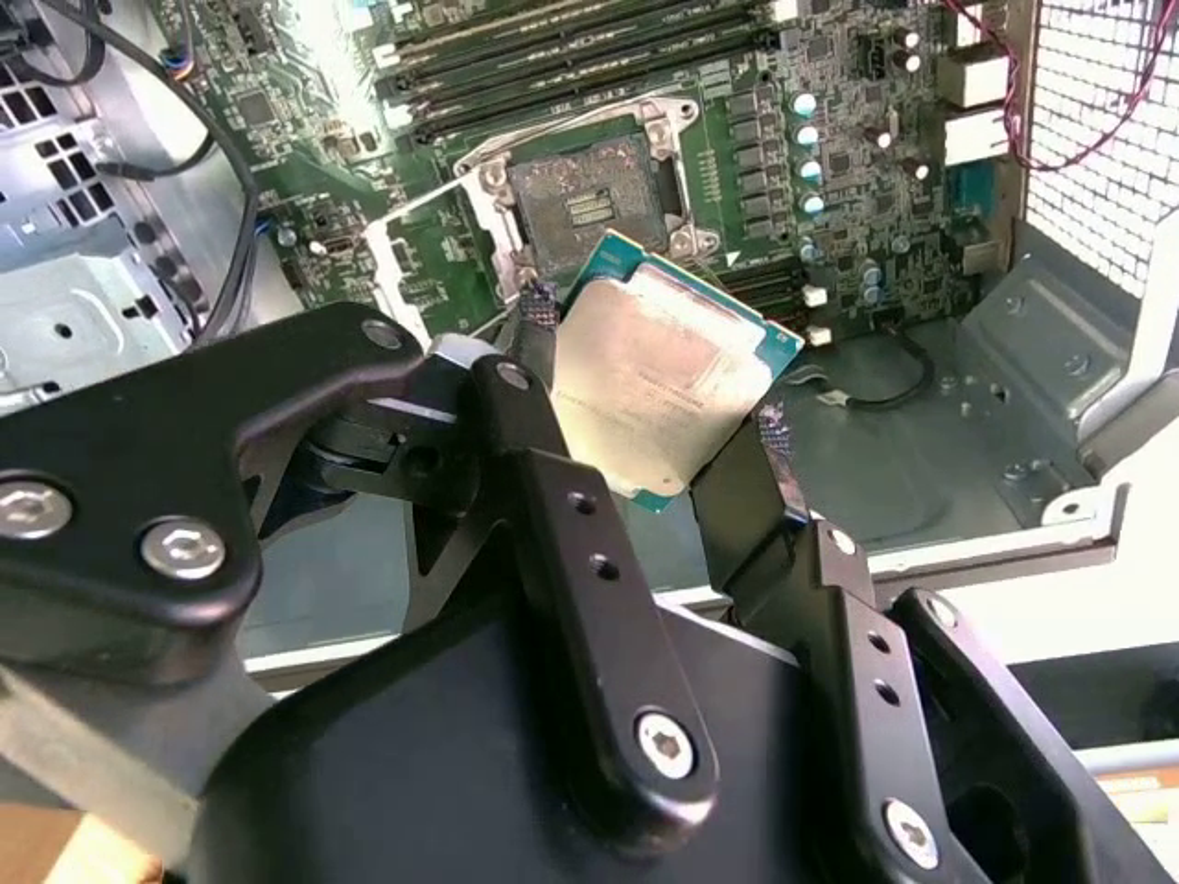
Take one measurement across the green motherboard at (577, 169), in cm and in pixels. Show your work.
Actual span ≈ 30.3 cm
Edge pixels: (255, 169), (990, 169)
Span in pixels = 990 - 255 = 735 px
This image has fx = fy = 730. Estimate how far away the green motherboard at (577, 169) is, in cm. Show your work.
Distance from the camera = focal length * actual span / span in pixels = 730 * 30.3 / 735 = 30.1 cm
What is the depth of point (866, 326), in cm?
34.2
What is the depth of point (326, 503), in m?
0.099
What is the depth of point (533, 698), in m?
0.068
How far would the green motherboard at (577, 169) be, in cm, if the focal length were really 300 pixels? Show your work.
Distance from the camera = focal length * actual span / span in pixels = 300 * 30.3 / 735 = 12.4 cm
